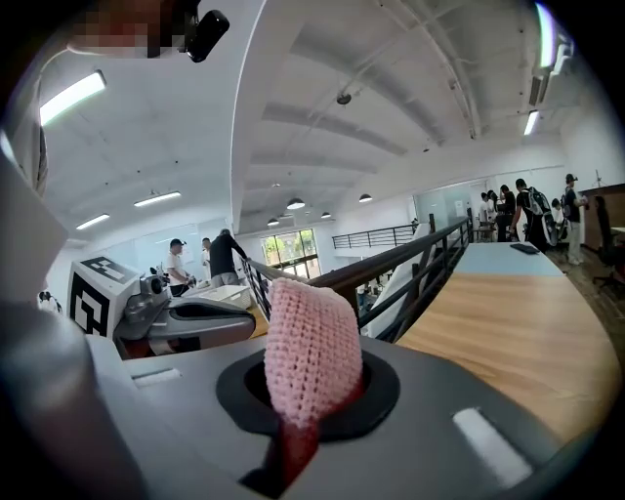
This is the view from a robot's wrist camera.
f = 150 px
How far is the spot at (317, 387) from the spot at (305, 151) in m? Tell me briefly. 4.64 meters
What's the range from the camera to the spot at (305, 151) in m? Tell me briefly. 3.65 meters.
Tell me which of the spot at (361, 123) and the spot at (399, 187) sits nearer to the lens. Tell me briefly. It looks like the spot at (361, 123) is nearer.
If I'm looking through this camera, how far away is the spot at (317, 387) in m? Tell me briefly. Around 0.05 meters.
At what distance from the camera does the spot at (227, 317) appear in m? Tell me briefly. Around 0.13 meters.
